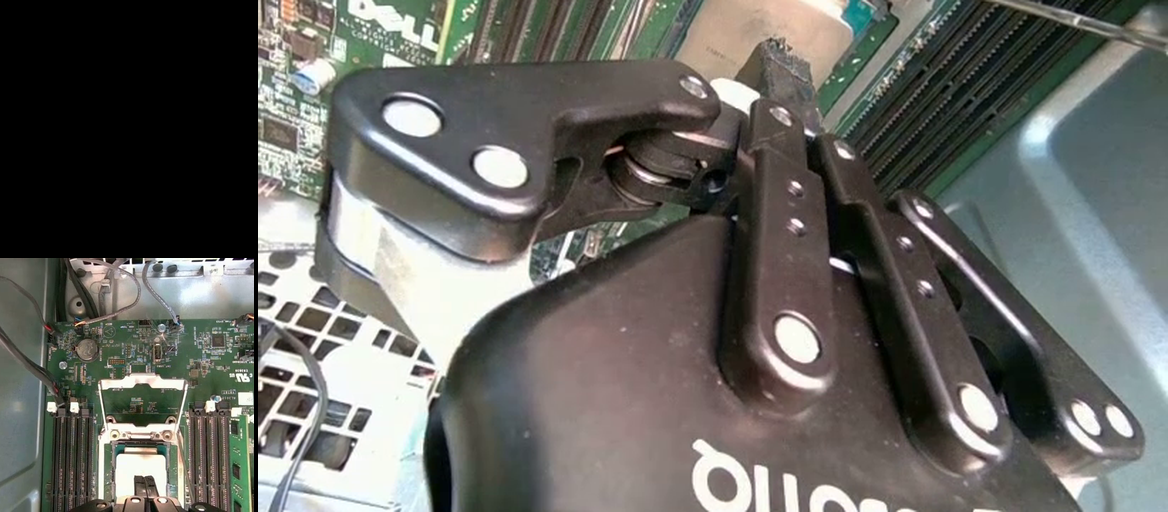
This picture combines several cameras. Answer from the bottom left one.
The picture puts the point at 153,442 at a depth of 18.1 centimetres.
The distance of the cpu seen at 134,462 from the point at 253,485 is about 10.7 centimetres.
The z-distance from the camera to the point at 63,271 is 22.3 centimetres.
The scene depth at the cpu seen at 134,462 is 17.3 centimetres.
